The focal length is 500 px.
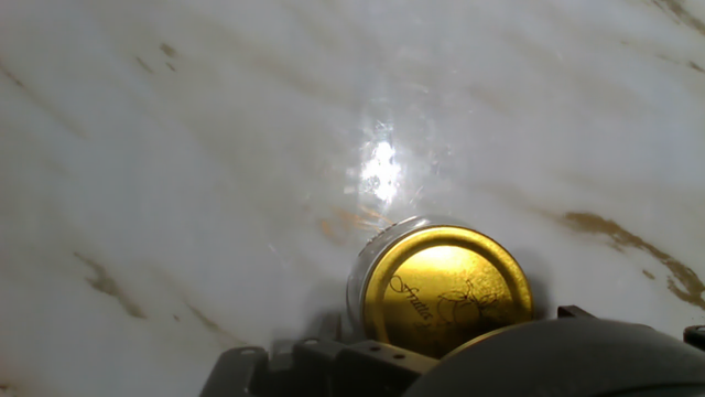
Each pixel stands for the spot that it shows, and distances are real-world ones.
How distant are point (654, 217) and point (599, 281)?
1.99 inches

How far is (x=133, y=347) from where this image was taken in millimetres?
291

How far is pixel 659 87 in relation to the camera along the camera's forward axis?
302 millimetres

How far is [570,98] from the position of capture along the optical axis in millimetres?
302

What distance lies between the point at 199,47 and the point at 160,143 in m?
0.063

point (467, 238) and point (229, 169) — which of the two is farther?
point (229, 169)

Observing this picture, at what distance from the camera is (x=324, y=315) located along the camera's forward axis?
0.961 feet

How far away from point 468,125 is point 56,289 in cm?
26.3

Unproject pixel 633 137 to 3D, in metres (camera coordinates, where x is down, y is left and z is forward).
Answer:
(-0.038, -0.165, 0.300)

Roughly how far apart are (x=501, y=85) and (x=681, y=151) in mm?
114

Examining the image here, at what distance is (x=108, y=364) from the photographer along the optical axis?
29.1 centimetres

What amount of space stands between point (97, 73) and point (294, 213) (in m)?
0.147

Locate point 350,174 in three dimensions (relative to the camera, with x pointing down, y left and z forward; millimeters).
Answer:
(-15, 5, 299)

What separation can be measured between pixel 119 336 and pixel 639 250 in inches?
12.17

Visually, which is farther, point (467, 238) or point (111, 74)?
point (111, 74)

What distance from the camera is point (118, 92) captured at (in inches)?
11.91

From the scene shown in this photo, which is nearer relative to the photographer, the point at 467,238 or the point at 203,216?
the point at 467,238

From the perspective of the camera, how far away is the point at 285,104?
30.2cm

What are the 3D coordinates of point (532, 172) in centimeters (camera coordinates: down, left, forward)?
(-1.7, -10.4, 29.9)

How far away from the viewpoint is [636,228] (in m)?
0.296

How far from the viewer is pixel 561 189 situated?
0.978ft
